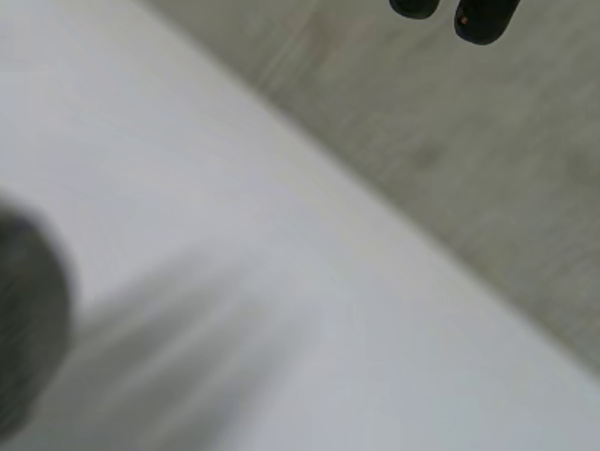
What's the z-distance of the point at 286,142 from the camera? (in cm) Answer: ~64.3 centimetres.
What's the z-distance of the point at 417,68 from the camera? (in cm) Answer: ~64.5 centimetres.
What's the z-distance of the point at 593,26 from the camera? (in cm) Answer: ~57.7 centimetres.
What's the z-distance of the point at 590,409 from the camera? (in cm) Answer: ~61.2 centimetres.
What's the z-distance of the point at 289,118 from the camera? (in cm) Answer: ~70.9 centimetres.
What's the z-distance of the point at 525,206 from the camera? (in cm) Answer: ~64.4 centimetres.
